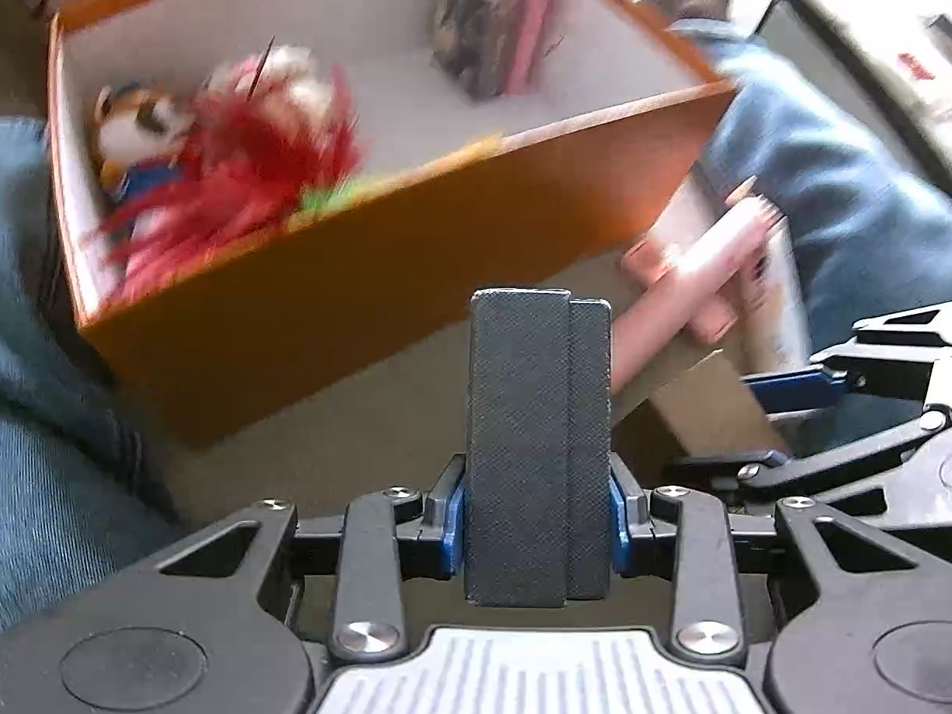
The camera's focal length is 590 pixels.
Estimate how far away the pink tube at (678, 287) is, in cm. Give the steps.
Actual span: about 2.6 cm
Edge pixels: (665, 274), (698, 308)
Apparent span = sqrt((698 - 665)^2 + (308 - 274)^2) = 47 px
Depth = focal length * actual span / apparent span = 590 * 2.6 / 47 = 32.6 cm
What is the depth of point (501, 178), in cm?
20.9
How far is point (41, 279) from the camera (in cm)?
17.6
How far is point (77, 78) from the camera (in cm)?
22.0
